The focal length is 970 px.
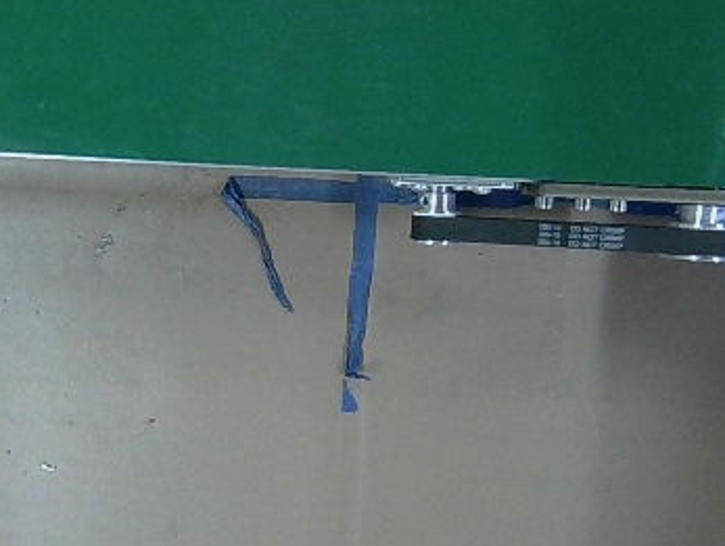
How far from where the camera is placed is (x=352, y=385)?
45.1 centimetres

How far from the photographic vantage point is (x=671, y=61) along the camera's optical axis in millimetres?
381

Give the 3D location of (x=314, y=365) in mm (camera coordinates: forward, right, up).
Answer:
(448, -22, -43)

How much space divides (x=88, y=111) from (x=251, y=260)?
11.1 cm

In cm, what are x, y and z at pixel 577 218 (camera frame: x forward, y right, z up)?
(40.0, 8.6, 2.2)

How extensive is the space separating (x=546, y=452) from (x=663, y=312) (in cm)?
8.4

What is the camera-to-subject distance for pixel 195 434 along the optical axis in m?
0.445

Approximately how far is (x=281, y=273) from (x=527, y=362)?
12.2 centimetres

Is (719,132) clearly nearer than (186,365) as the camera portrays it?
Yes

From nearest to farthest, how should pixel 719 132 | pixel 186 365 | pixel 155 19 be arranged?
pixel 155 19
pixel 719 132
pixel 186 365

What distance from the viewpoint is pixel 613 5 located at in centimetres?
37.7

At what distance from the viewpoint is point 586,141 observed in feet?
1.242

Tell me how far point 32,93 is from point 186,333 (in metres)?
0.134

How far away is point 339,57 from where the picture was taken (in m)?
0.368

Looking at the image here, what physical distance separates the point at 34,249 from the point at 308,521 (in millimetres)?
179

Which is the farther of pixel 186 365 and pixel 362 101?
pixel 186 365

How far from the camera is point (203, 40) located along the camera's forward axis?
1.188ft

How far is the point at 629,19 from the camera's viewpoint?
0.378m

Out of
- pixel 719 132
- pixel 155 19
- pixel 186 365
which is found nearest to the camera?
pixel 155 19

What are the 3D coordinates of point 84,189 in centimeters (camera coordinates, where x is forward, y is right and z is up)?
(43.0, -12.5, 3.8)

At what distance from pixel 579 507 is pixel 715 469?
66 millimetres

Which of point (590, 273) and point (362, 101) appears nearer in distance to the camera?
point (362, 101)

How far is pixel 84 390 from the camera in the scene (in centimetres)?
43.8
